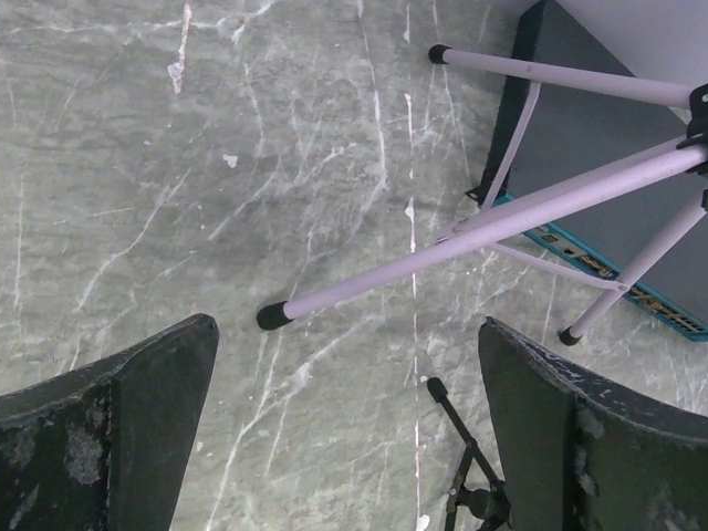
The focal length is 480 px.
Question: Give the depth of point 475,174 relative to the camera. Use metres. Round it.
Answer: Roughly 0.52 metres.

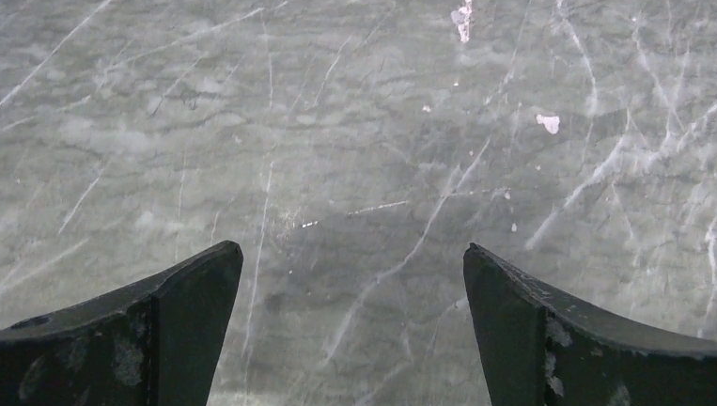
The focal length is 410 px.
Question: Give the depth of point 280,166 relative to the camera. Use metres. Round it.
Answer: Roughly 0.20 metres.

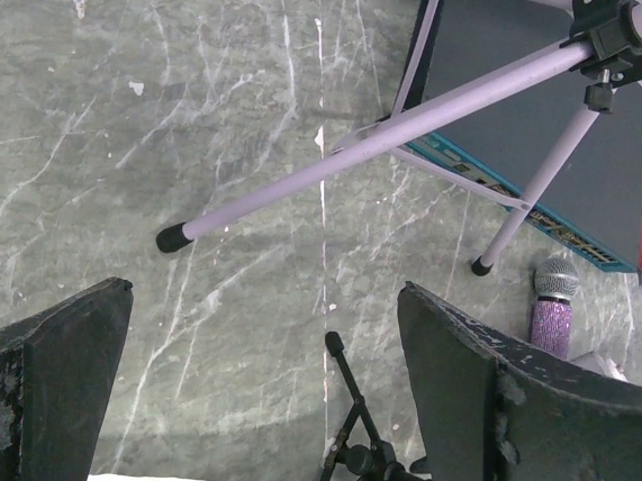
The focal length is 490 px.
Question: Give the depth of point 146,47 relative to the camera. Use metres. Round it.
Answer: Roughly 0.39 metres.

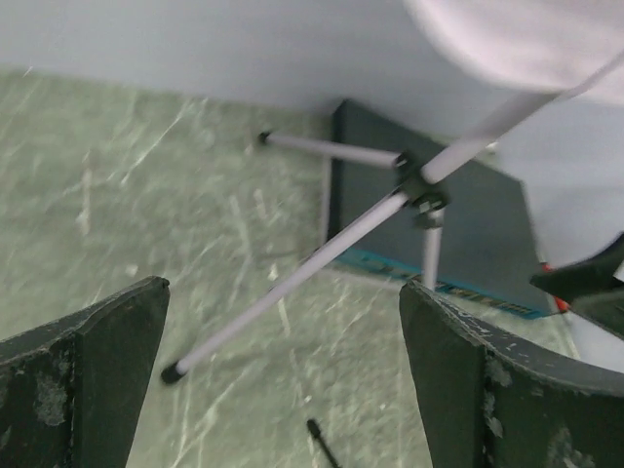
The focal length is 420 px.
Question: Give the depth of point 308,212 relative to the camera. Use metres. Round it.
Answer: Roughly 0.64 metres.

